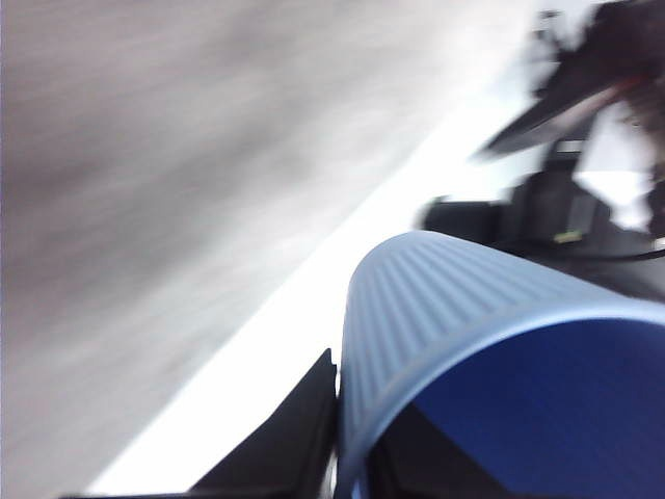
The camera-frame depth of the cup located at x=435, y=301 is 9cm.
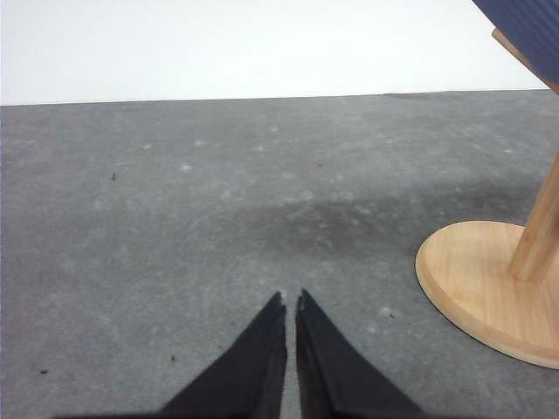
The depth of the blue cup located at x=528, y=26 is 21cm.
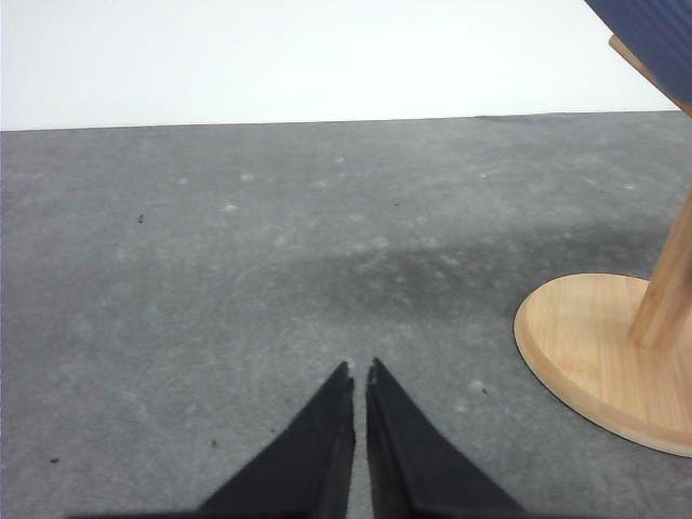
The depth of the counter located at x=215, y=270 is 38cm.
